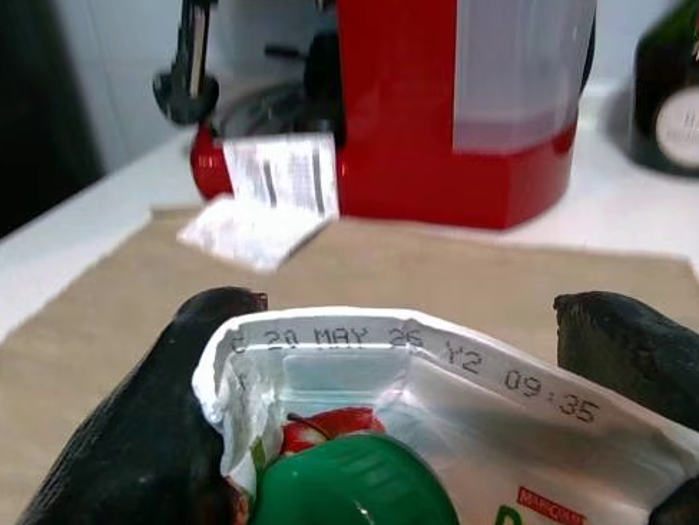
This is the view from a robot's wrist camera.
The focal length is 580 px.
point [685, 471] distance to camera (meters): 0.056
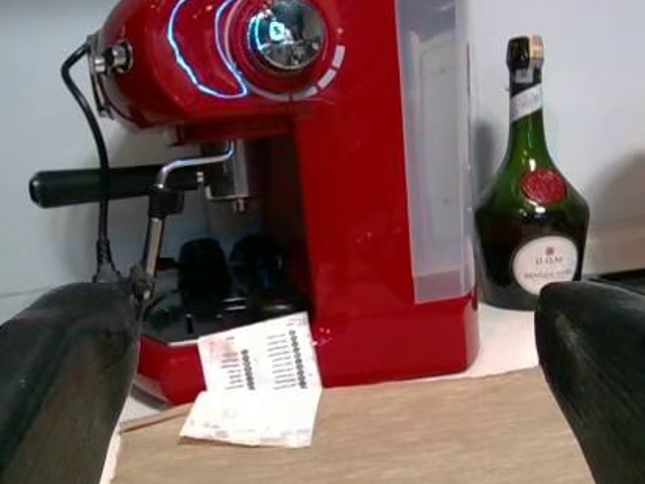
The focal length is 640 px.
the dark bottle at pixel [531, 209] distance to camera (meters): 0.550
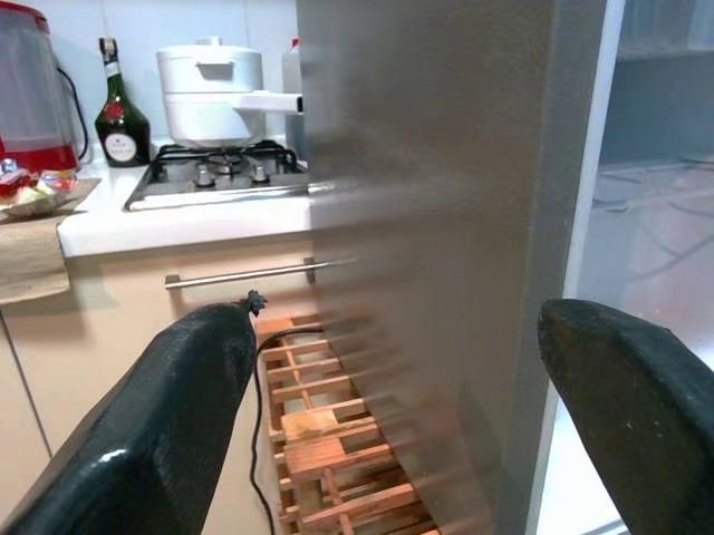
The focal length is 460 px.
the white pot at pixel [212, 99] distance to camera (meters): 0.802
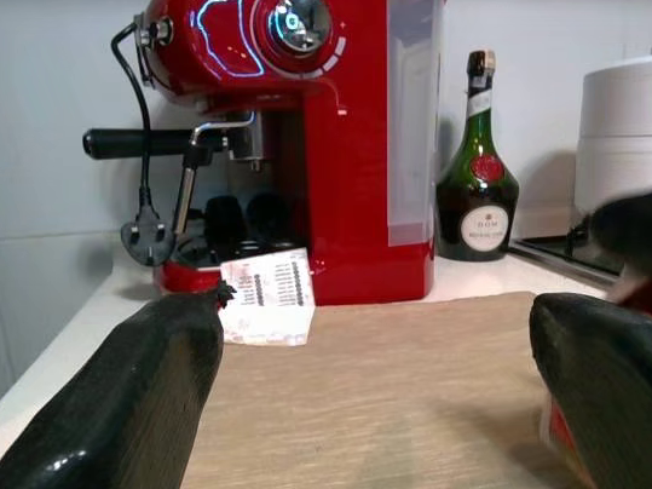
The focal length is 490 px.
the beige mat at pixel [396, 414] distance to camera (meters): 0.252
